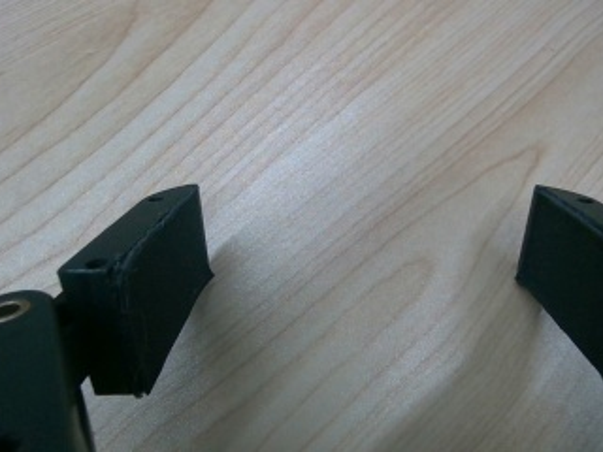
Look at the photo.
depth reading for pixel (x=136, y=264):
7.0 centimetres.
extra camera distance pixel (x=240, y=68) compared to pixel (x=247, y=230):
2.2 centimetres.
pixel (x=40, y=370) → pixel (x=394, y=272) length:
7.6 centimetres.
